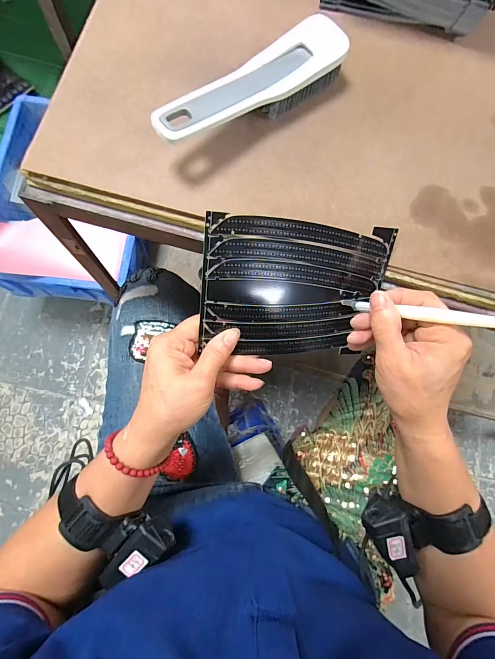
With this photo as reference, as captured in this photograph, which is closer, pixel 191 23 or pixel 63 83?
pixel 63 83

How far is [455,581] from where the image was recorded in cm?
29.0

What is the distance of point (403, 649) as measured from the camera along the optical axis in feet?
0.768

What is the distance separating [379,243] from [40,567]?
383mm

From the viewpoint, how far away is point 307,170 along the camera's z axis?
31.3 cm

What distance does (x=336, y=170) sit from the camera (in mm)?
317

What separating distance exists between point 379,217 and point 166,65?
0.798 ft

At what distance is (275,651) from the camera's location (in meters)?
0.186

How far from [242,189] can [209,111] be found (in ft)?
0.207

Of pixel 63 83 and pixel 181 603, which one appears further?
pixel 63 83

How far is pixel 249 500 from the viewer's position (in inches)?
14.67

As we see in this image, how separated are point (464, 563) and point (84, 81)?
1.733ft

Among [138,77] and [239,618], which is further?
[138,77]

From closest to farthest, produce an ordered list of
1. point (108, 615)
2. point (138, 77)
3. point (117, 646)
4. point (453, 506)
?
point (117, 646) → point (108, 615) → point (453, 506) → point (138, 77)

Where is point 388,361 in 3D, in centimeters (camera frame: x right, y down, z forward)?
(10.7, 2.5, 26.1)

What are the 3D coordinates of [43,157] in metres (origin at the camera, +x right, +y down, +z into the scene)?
(-0.168, -0.142, 0.285)

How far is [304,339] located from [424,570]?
23.2 centimetres

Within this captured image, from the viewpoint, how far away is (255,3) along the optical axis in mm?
352

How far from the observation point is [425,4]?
34.7 centimetres

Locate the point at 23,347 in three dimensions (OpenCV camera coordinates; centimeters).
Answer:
(-66.1, 5.4, 101.2)

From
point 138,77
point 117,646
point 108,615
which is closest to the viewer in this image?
point 117,646

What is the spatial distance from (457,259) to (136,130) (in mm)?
305

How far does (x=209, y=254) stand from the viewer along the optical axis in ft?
0.855
